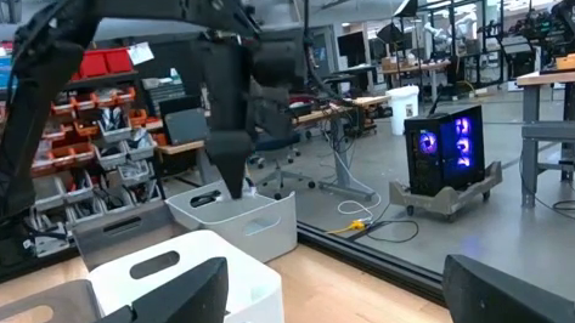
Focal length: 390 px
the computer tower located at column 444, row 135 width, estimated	0.5 m
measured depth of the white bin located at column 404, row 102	3.9 m
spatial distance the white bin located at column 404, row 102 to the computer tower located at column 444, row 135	1.6 m
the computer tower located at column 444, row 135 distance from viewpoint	2.5 m
